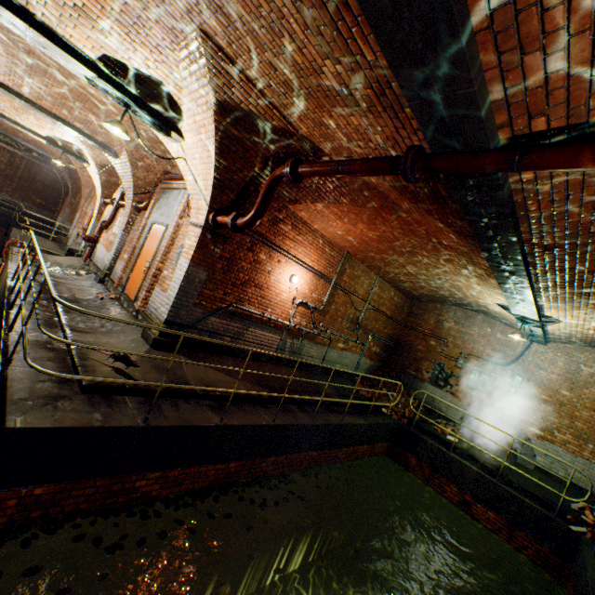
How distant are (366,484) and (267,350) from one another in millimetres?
5842

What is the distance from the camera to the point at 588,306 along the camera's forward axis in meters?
6.13

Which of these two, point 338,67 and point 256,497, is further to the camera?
point 256,497

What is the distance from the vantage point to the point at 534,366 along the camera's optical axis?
9992 mm

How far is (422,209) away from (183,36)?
4.20 metres

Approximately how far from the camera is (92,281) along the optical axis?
9.80 metres

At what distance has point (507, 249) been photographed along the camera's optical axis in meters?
4.48

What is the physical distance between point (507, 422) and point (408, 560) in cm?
526

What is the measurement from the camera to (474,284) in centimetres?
793

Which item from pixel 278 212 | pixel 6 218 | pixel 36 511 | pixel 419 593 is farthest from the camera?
pixel 6 218

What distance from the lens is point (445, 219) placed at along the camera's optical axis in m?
4.96

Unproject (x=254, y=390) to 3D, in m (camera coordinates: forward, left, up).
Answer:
(6.77, 0.98, -2.10)

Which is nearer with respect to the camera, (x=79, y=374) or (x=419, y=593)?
(x=79, y=374)

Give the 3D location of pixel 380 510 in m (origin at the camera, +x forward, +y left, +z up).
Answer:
(9.66, -2.70, -6.93)

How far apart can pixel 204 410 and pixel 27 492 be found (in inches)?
89.7

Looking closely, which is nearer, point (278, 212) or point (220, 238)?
point (220, 238)

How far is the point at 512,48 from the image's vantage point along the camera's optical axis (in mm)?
2043

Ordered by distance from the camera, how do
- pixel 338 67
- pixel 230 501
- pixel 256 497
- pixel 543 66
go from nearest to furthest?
pixel 543 66 → pixel 338 67 → pixel 230 501 → pixel 256 497

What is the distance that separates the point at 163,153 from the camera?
27.4 ft

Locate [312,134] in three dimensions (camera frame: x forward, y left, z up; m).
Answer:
(4.54, -0.23, 2.49)

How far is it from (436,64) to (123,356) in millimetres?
5367

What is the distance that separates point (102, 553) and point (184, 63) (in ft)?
22.5

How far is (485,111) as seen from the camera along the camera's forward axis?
2.44m
